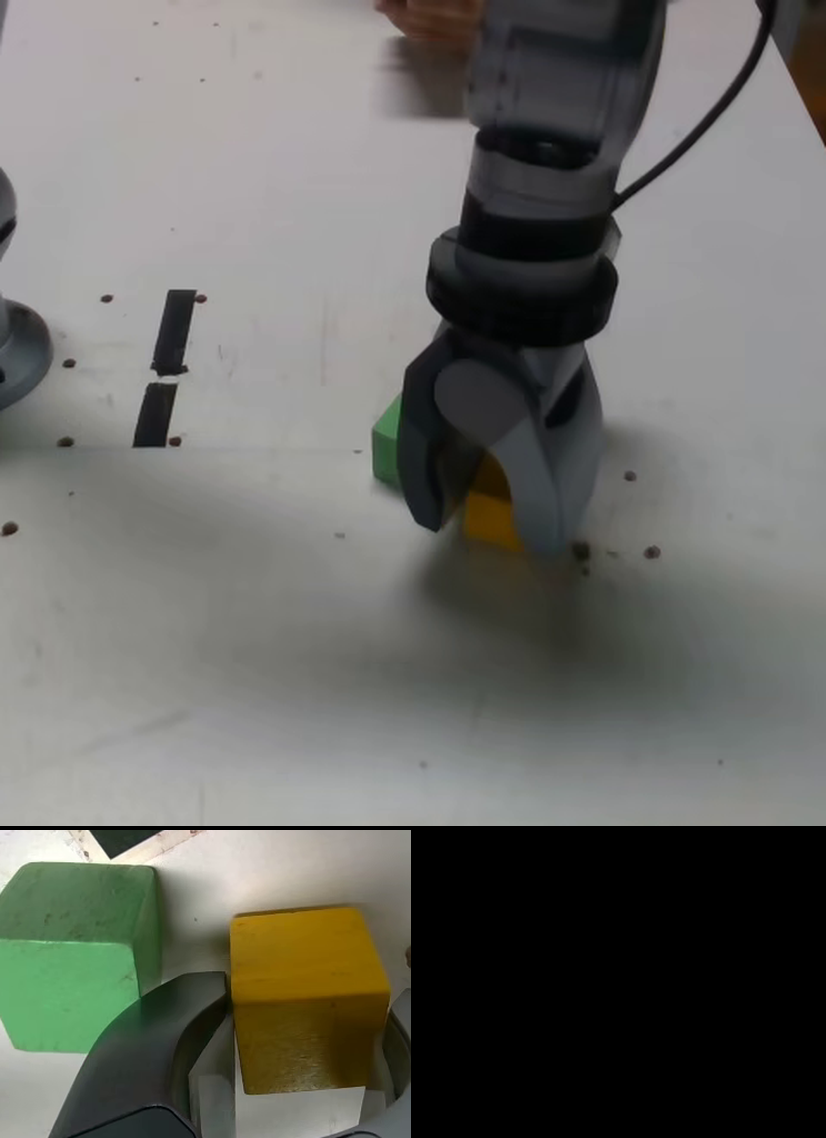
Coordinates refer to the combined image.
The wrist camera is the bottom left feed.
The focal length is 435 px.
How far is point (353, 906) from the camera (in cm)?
13.4
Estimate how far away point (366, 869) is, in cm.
12.6
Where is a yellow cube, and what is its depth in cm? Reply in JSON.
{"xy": [308, 997], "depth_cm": 10.2}
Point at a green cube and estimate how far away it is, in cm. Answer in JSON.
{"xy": [67, 954], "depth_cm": 10.3}
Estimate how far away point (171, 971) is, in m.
0.15
